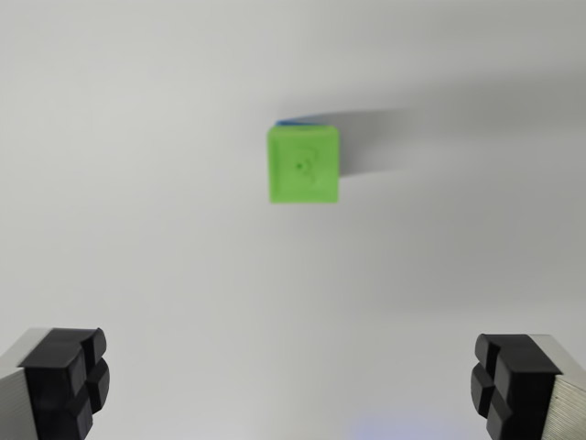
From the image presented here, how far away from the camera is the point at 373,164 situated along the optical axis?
17.94 inches

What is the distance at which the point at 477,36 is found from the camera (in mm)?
421

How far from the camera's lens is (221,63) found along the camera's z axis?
431 mm

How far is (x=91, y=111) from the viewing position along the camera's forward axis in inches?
17.53

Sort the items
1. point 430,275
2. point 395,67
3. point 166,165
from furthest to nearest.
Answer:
point 430,275
point 166,165
point 395,67

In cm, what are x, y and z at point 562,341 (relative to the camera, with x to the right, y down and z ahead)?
(28.8, 13.2, 51.2)

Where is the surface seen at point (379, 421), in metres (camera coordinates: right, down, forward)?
(0.092, 0.233, 0.545)

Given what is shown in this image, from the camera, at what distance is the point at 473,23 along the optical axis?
417mm

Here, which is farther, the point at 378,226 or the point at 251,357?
the point at 251,357

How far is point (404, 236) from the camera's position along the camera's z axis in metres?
0.477

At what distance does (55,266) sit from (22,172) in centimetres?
10.1

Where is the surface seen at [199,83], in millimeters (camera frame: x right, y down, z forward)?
(-95, -129, 436)

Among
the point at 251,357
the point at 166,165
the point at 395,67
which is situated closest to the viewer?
the point at 395,67

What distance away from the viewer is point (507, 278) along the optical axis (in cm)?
49.0

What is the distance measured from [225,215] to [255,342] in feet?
0.488

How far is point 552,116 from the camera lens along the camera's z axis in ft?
1.445

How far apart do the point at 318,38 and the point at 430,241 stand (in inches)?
8.98

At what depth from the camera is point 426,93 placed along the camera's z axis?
0.435 m

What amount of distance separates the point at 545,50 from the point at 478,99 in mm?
70

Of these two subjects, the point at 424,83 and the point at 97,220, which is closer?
the point at 424,83

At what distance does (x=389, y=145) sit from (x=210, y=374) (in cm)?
32.1

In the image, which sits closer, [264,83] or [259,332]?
[264,83]

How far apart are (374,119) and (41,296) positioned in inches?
15.63
